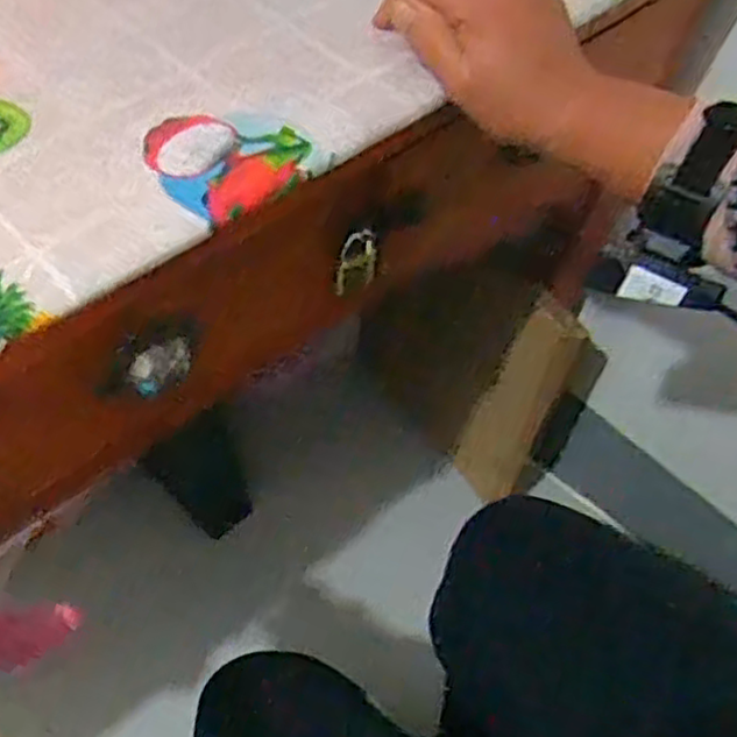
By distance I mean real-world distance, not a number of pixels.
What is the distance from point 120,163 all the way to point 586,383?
0.844 meters

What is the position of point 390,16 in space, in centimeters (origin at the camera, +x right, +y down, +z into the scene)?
(1.0, -20.8, 50.6)

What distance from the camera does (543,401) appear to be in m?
1.191

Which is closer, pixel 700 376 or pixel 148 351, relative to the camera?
pixel 148 351

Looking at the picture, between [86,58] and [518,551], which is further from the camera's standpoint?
[518,551]

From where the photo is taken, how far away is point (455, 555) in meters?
0.717

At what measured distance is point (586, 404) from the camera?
1187 mm

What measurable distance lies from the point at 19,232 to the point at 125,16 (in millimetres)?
191

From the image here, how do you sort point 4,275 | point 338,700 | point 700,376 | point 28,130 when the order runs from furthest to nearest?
point 700,376 > point 338,700 > point 28,130 > point 4,275

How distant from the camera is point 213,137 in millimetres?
455

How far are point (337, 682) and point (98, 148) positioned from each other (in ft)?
1.536

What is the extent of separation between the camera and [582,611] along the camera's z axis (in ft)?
2.224

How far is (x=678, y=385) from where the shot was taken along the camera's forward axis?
107.1 centimetres

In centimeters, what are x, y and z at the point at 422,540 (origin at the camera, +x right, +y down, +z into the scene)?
(7.9, 27.3, 128.7)

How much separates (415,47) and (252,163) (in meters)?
0.131

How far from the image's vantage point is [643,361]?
3.549 ft

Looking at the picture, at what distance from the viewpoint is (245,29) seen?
0.515 m

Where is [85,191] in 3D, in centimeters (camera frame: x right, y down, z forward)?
(-15.2, -9.4, 42.6)

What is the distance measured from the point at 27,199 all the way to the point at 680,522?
0.986 metres

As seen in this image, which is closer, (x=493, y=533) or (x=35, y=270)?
(x=35, y=270)

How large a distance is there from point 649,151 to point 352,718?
458 millimetres

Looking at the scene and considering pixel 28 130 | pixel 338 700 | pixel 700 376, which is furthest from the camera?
pixel 700 376

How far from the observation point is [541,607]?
689mm
